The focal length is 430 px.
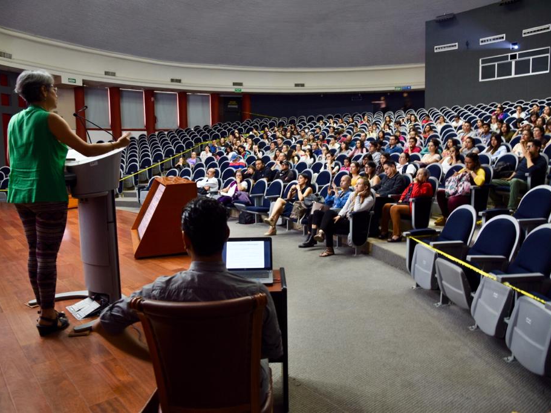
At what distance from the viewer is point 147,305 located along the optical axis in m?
0.93

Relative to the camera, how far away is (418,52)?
1510cm

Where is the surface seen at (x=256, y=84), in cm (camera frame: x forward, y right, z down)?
(1654, -75, -473)

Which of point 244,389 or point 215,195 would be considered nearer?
point 244,389

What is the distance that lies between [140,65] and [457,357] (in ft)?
46.0

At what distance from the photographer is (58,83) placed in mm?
12157

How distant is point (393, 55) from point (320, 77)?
293cm

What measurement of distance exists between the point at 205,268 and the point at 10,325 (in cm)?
171

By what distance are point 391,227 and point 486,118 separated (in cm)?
531

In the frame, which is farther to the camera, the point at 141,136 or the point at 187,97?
the point at 187,97

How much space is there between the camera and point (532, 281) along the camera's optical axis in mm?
2261

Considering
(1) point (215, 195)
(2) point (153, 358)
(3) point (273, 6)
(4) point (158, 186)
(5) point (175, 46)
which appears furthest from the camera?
(5) point (175, 46)

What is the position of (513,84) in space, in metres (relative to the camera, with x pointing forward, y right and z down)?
(11.38, 6.28, -3.22)

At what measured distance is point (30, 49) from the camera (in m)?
10.9

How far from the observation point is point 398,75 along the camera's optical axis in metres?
16.8

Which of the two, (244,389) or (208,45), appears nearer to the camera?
(244,389)

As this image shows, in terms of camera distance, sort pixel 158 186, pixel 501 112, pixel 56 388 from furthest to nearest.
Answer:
pixel 501 112 → pixel 158 186 → pixel 56 388

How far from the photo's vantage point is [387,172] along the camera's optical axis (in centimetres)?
507

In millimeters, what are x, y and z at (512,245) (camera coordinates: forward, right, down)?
(2659, 1461, 243)

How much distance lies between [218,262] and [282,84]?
1651cm

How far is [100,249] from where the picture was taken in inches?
85.8

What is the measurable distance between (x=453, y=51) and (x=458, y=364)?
478 inches

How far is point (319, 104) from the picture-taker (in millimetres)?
18284
